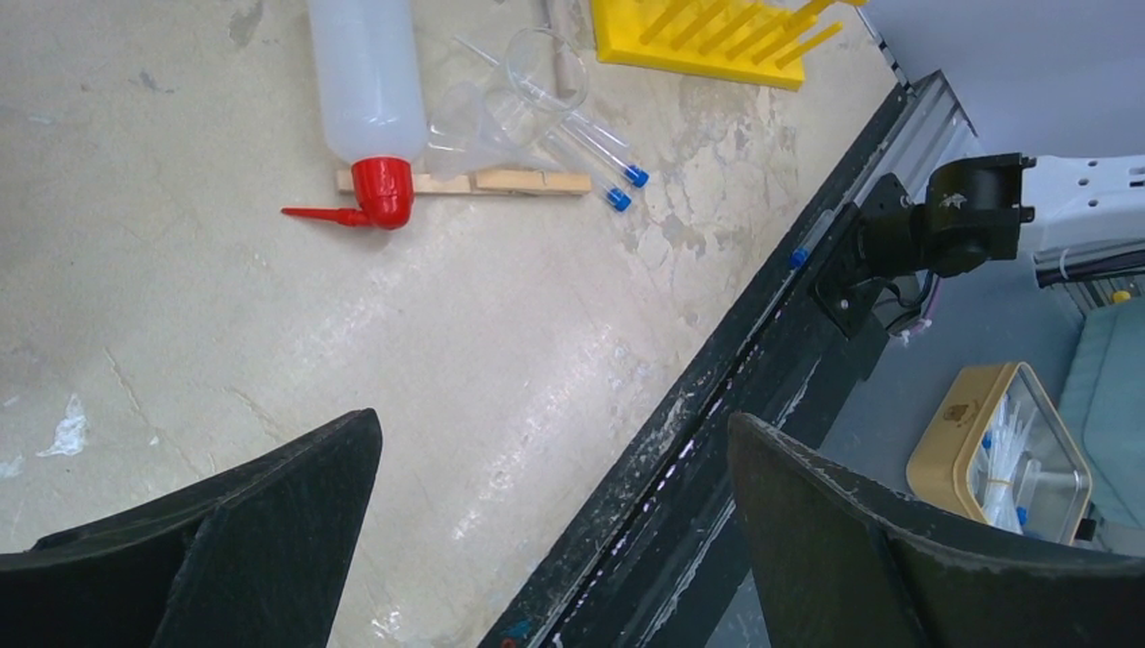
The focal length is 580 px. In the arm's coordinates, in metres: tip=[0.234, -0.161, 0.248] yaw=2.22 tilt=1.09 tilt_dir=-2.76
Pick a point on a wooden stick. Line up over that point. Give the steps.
Wooden stick: pixel (494, 181)
Where the gripper would land: (391, 431)
Offset right in the image ≈ 0.055 m
Offset up in the image ≈ 0.168 m
Image right, in the arm's axes = (cos(yaw), sin(yaw)) = (cos(2.22), sin(2.22)) = (-0.605, 0.797)
Image up, in the arm's axes = (-sin(yaw), cos(yaw)) = (-0.797, -0.605)
Move = offset right × image right + offset up × image up = 0.055 × (-0.605, 0.797) + 0.168 × (-0.797, -0.605) = (-0.167, -0.058) m
Target = tip + move = (0.234, -0.161) + (-0.167, -0.058) = (0.067, -0.219) m
Length of the move = √((-0.167)² + (-0.058)²) = 0.177 m
Already lined up (within 0.02 m)? 0.177 ≥ 0.02, so no
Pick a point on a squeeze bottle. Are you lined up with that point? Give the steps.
Squeeze bottle: pixel (376, 131)
Where the gripper would land: (391, 431)
Offset right in the image ≈ -0.028 m
Offset up in the image ≈ 0.166 m
Image right, in the arm's axes = (cos(yaw), sin(yaw)) = (cos(2.22), sin(2.22)) = (-0.605, 0.797)
Image up, in the arm's axes = (-sin(yaw), cos(yaw)) = (-0.797, -0.605)
Move = offset right × image right + offset up × image up = -0.028 × (-0.605, 0.797) + 0.166 × (-0.797, -0.605) = (-0.115, -0.123) m
Target = tip + move = (0.234, -0.161) + (-0.115, -0.123) = (0.119, -0.284) m
Length of the move = √((-0.115)² + (-0.123)²) = 0.168 m
Lined up (within 0.02 m)? 0.168 ≥ 0.02, so no
